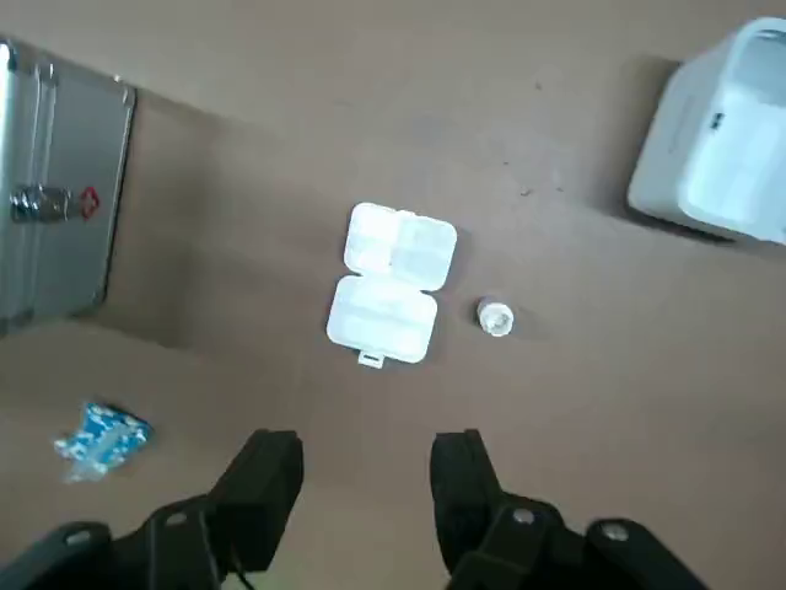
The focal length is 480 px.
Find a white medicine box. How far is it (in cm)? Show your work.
Location: (399, 251)
Edges: (369, 366), (408, 212)
Apparent size = sqrt((408 - 369)^2 + (366 - 212)^2) = 159 px
Physical size: about 16.4 cm
Distance from the camera = focal length * physical size / apparent size = 480 * 16.4 / 159 = 49.5 cm
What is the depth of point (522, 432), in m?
0.543
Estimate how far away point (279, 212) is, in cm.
51.2
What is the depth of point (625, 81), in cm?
46.1
